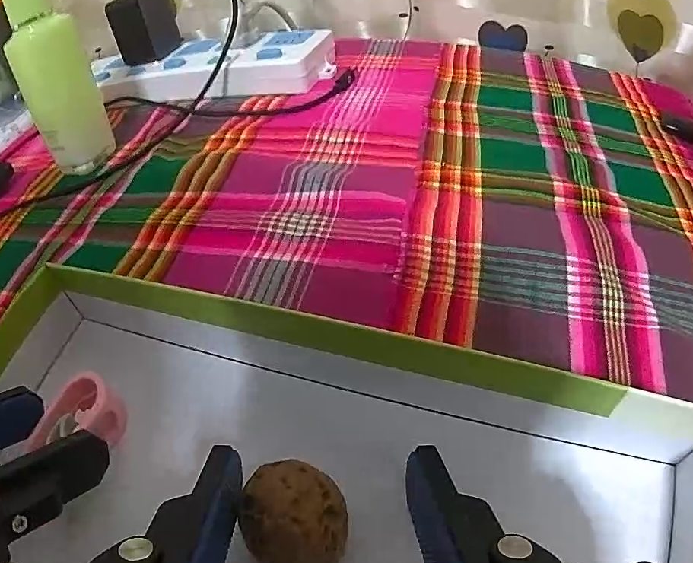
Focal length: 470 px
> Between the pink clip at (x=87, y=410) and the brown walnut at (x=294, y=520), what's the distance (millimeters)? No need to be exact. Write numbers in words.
Eighty-one millimetres.
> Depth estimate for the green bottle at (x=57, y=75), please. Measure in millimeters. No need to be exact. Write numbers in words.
Two hundred twenty-six millimetres.
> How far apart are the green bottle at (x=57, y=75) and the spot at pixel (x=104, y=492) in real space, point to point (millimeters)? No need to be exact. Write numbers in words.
Two hundred forty-one millimetres.
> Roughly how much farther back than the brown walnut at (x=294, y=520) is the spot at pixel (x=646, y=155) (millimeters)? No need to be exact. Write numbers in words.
One hundred forty millimetres.
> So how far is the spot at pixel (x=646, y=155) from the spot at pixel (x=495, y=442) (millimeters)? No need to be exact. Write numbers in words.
Two hundred eighteen millimetres.
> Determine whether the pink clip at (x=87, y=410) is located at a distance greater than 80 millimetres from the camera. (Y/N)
Y.
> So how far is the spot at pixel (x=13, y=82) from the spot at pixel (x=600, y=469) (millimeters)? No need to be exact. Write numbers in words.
Six hundred one millimetres.
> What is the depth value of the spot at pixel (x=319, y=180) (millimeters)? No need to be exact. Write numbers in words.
Two hundred twenty-nine millimetres.
